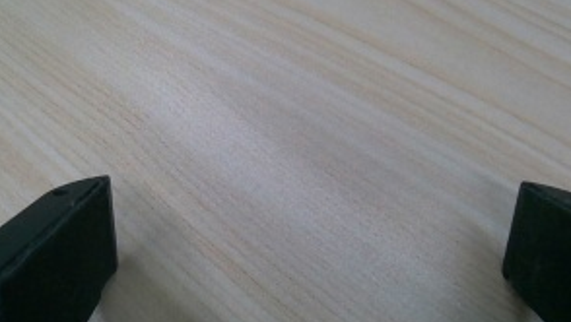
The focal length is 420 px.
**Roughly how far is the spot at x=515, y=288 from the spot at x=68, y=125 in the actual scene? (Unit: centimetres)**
The distance is about 11.8 centimetres.

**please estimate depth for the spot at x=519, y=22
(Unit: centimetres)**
Its depth is about 13.7 centimetres.

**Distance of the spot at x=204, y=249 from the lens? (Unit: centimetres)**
I'd say 10.0 centimetres.

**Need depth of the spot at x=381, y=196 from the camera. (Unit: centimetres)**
Looks like 10.7 centimetres.

